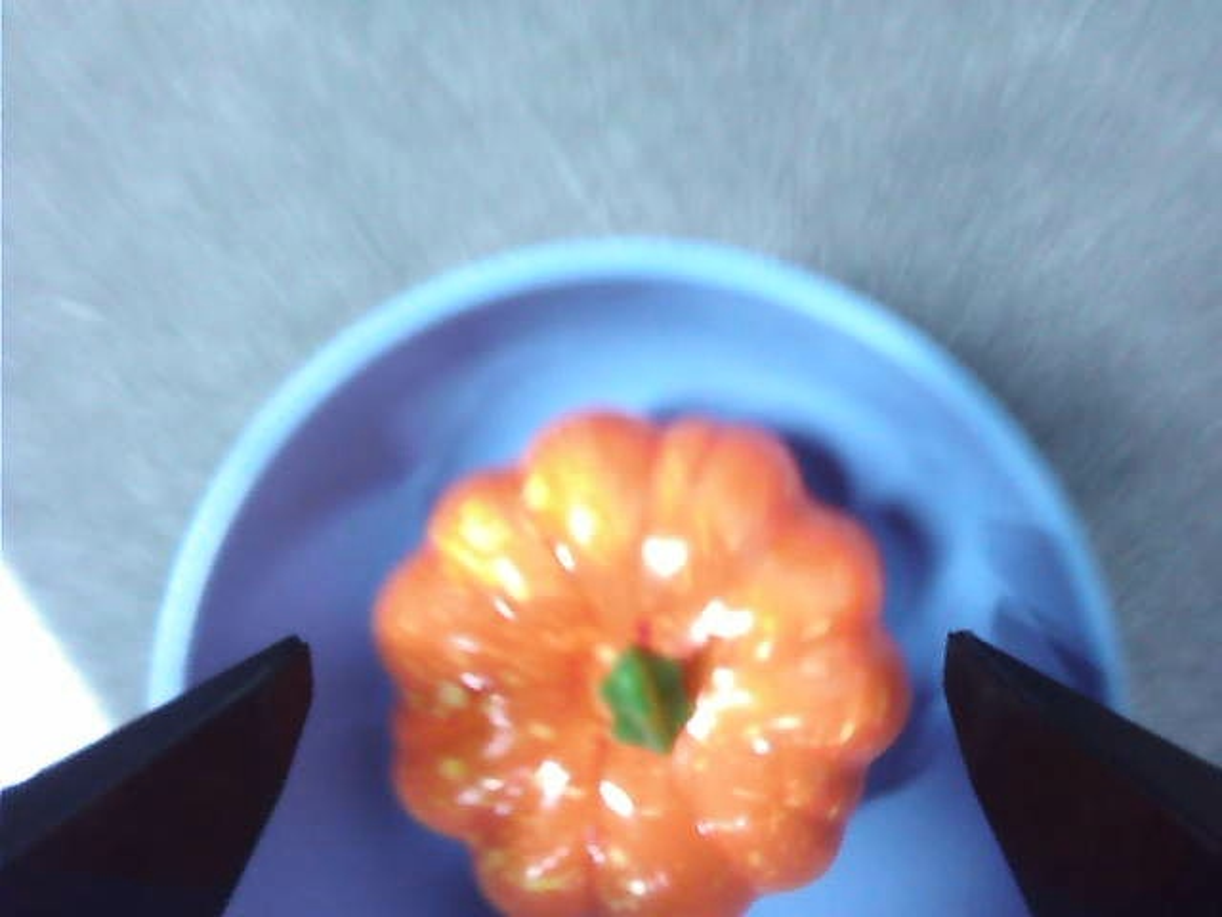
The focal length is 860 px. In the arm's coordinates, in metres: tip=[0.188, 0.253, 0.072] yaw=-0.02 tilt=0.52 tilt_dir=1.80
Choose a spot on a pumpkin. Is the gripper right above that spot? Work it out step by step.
Pumpkin: at (648, 660)
Spot straight below the gripper: (633, 662)
Error right in the picture ≈ 0.003 m
Error up in the picture ≈ 0.002 m
Picture right, in the arm's axes = (cos(yaw), sin(yaw)) = (cos(-0.02), sin(-0.02)) = (1.000, -0.020)
Picture up, in the arm's axes = (-sin(yaw), cos(yaw)) = (0.020, 1.000)
Move = error right × picture right + error up × picture up = 0.003 × (1.000, -0.020) + 0.002 × (0.020, 1.000) = (0.003, 0.002) m
New position = tip + move = (0.188, 0.253) + (0.003, 0.002) = (0.191, 0.255) m
Distance to move = √(0.003² + 0.002²) = 0.004 m
Lined up (within 0.02 m)? 0.004 < 0.02, so yes
